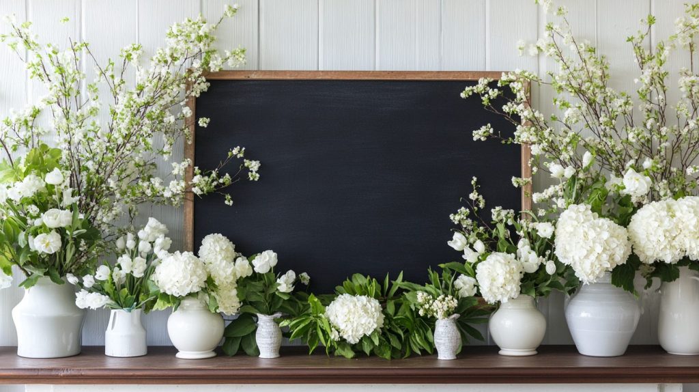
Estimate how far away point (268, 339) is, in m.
1.736
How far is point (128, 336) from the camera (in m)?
1.749
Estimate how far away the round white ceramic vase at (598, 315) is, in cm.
173.2
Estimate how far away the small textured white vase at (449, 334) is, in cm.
169.1
